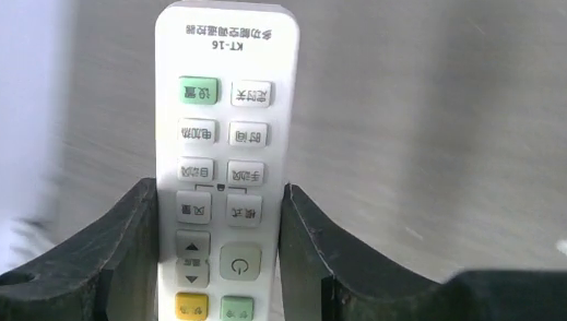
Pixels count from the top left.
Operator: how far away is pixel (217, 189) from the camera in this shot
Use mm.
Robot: 127
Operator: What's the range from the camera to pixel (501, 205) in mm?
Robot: 278
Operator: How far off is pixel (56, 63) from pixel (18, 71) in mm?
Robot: 84
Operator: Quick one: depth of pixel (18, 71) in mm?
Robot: 632
